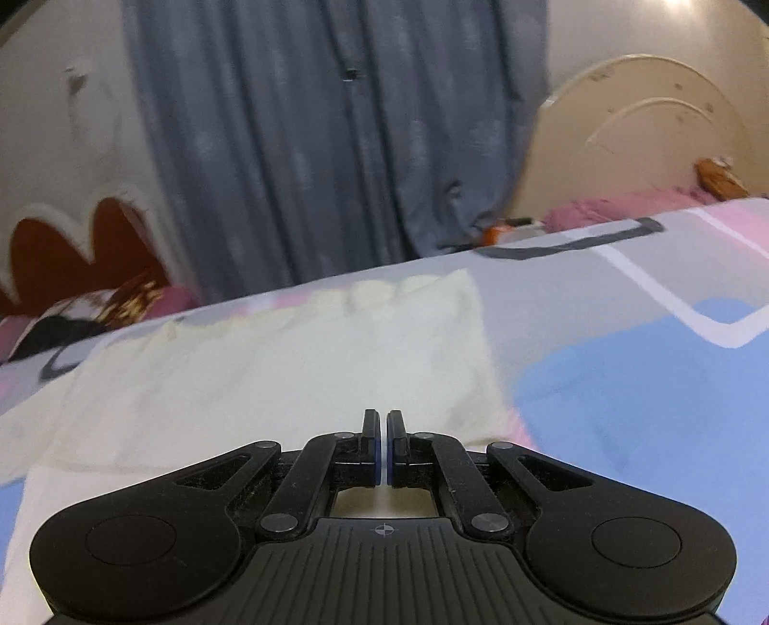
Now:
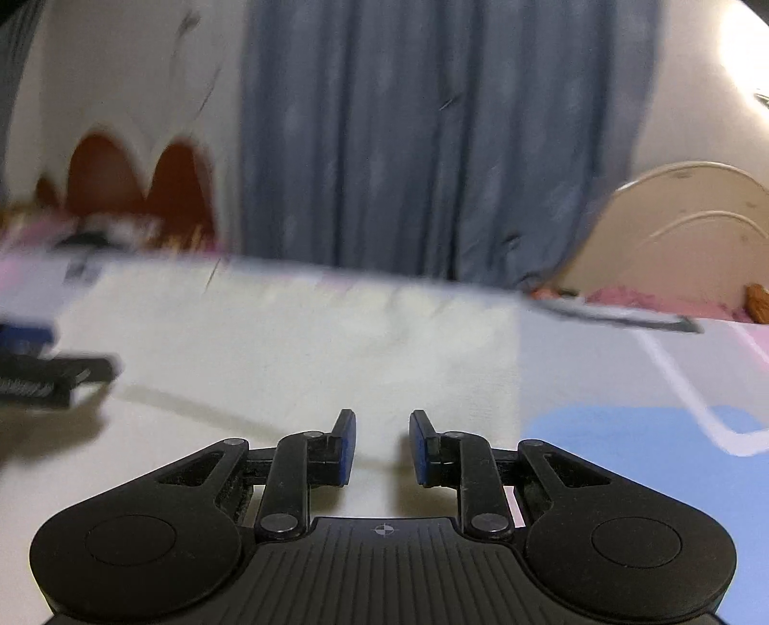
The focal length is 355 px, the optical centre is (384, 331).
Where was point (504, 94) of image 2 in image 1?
[403, 50]
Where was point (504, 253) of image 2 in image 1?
[450, 202]
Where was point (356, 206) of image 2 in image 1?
[292, 203]
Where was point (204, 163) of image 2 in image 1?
[135, 212]
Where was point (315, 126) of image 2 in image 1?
[228, 141]
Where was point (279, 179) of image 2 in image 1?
[210, 203]
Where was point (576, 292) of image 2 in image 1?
[530, 219]
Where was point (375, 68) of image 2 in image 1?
[268, 66]
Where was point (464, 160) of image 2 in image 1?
[382, 126]
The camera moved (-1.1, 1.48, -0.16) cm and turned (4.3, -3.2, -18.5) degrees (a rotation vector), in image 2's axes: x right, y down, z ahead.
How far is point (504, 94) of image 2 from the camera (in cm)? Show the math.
Match in image 1: (403, 50)
Lens distortion: too large to triangulate
Depth ≈ 85.6 cm
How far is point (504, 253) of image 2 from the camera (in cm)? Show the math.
Match in image 1: (450, 202)
Lens distortion: too large to triangulate
Depth ≈ 105.5 cm
